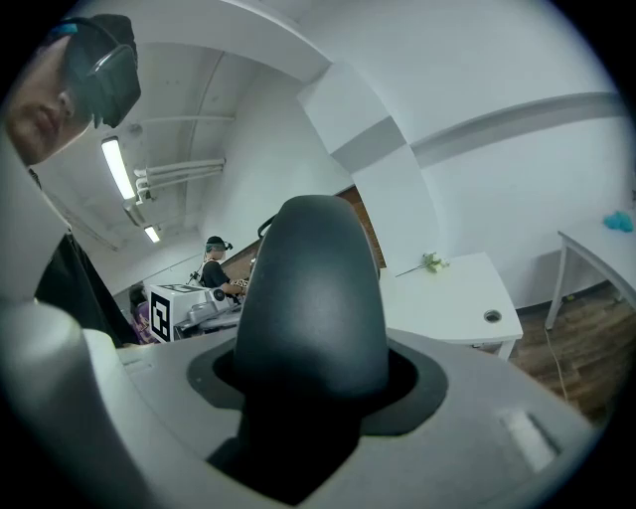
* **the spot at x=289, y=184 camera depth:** 135 centimetres
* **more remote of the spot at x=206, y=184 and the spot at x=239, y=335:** the spot at x=206, y=184
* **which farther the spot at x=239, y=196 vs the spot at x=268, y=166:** the spot at x=239, y=196
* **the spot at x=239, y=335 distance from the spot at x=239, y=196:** 221 centimetres
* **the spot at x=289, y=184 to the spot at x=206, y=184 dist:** 229 centimetres
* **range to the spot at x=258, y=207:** 169 centimetres
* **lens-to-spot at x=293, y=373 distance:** 6 centimetres
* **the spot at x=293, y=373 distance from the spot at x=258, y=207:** 187 centimetres
